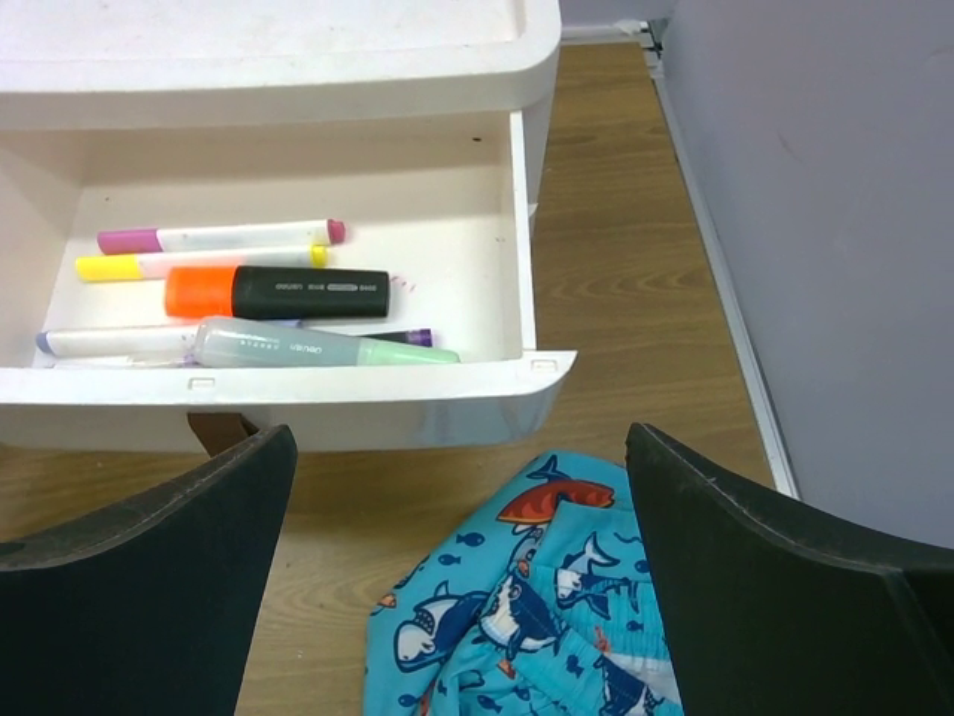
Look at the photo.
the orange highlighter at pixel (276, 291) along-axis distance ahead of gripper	5 inches
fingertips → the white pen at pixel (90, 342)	9 inches
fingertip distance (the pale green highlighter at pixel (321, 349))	5 inches
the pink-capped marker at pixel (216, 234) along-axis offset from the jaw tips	6 inches
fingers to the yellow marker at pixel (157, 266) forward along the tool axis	6 inches
